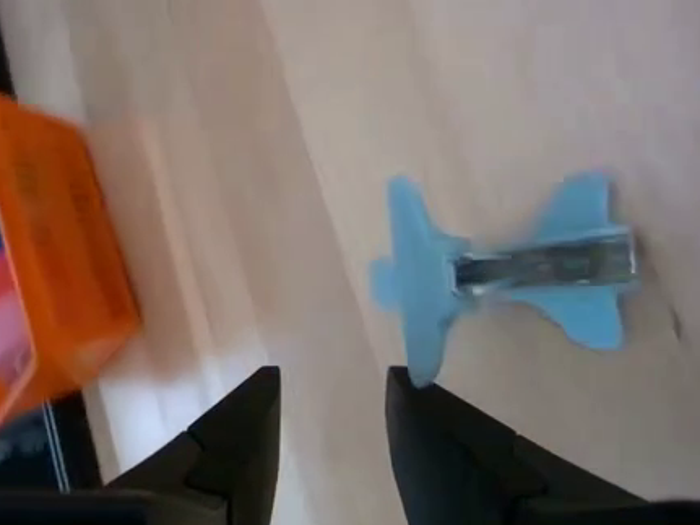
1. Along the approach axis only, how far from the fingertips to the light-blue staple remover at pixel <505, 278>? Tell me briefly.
I'd say 0.013 m.
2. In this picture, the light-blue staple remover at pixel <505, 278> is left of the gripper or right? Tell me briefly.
right
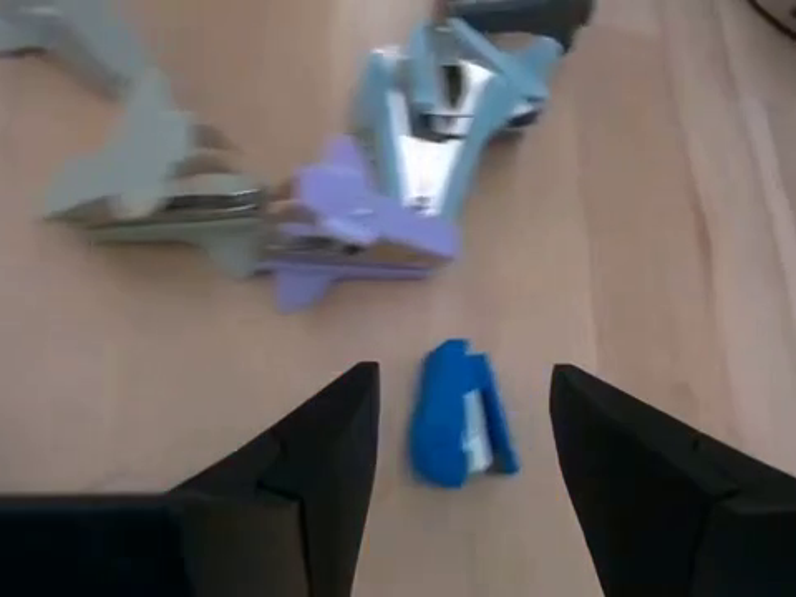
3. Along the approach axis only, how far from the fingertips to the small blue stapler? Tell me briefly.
I'd say 0.026 m.
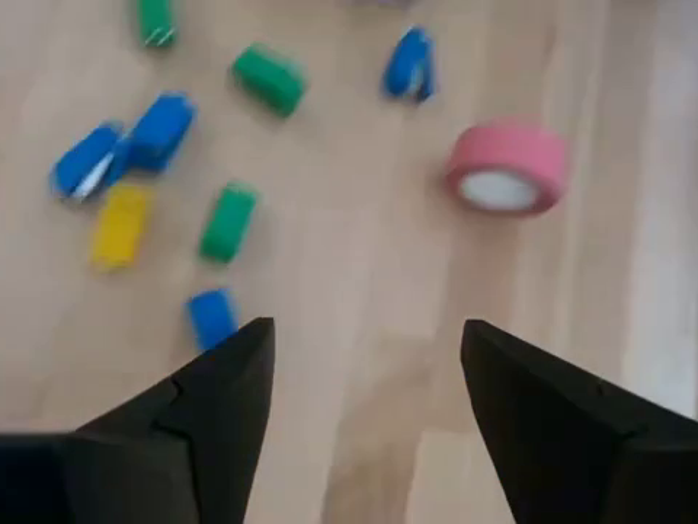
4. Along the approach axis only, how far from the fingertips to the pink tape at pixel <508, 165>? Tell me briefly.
I'd say 0.138 m.
